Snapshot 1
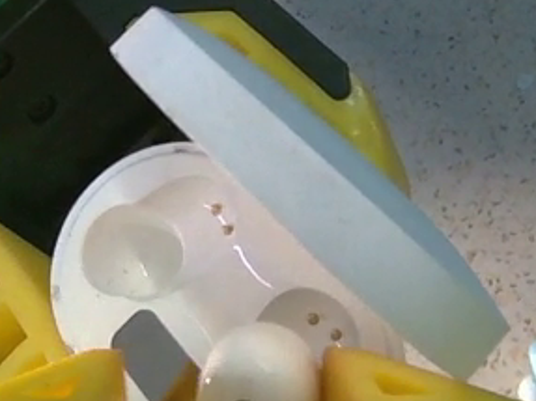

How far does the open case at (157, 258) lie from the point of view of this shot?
Close to 11.1 cm.
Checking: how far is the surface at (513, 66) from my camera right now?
Depth: 32.4 cm.
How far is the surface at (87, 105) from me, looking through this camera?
About 14.7 cm.
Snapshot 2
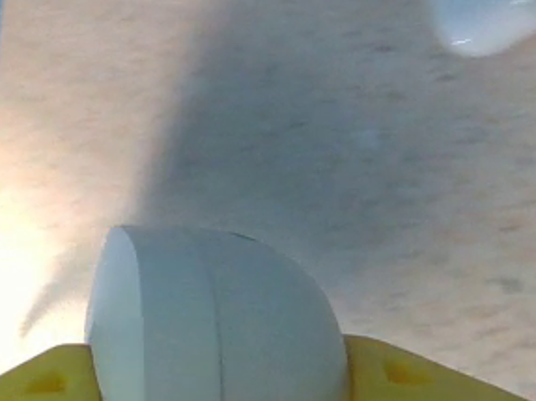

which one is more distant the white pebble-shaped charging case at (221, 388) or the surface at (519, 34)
That would be the surface at (519, 34).
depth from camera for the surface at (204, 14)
35.1 cm.
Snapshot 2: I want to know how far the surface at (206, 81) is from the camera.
Around 35.0 cm.
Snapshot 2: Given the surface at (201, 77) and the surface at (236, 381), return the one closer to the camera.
The closer one is the surface at (236, 381).
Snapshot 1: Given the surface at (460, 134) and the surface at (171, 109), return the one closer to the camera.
That's the surface at (171, 109).
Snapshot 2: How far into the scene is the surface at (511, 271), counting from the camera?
It's roughly 22.4 cm from the lens.
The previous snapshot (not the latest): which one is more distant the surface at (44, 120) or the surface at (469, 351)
My answer is the surface at (44, 120).
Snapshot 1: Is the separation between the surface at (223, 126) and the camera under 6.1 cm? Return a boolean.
false
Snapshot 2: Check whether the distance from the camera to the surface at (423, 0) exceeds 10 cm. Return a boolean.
true
